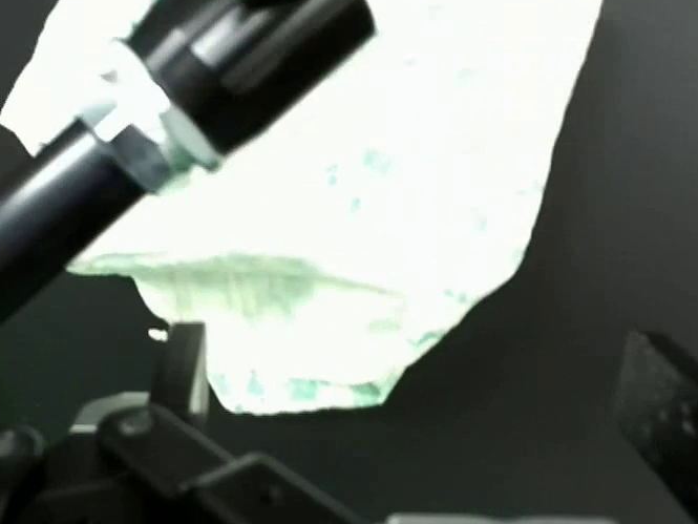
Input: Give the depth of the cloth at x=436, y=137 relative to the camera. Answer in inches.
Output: 10.0
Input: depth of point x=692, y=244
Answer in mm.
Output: 269
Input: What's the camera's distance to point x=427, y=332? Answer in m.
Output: 0.263
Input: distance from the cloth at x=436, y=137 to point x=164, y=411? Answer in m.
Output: 0.159
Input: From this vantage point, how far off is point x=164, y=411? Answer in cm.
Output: 11.9
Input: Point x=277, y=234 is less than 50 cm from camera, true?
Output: Yes.
